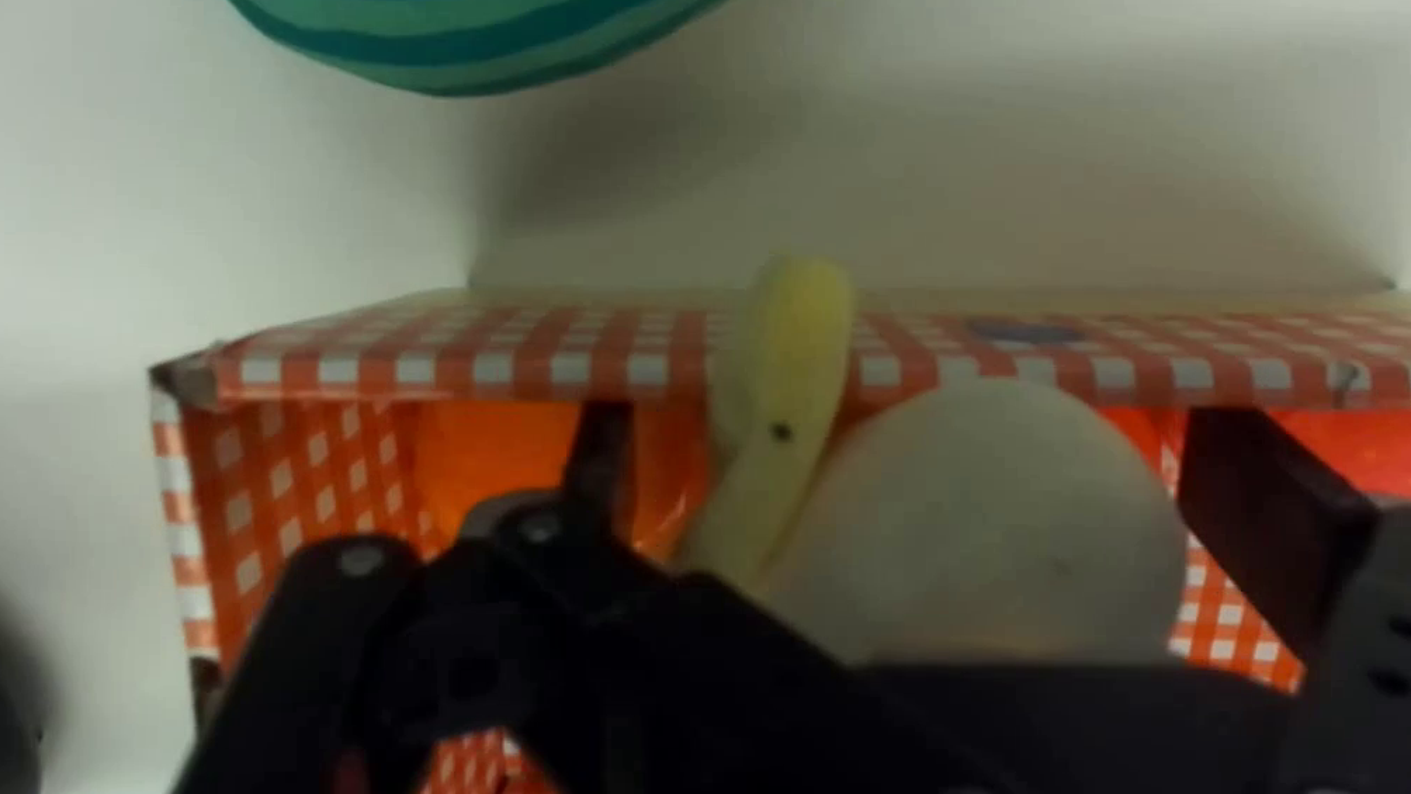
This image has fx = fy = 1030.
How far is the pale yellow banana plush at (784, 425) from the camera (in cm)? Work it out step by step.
Physical size ≈ 1.7 cm
Endpoints: (708, 400), (827, 439)
Size in pixels = √((827 - 708)² + (439 - 400)²) = 125 px
Depth = focal length · physical size / size in pixels = 1030 · 1.7 / 125 = 14.0 cm
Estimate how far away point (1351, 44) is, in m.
0.224
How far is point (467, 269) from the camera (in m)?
0.241
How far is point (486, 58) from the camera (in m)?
0.183
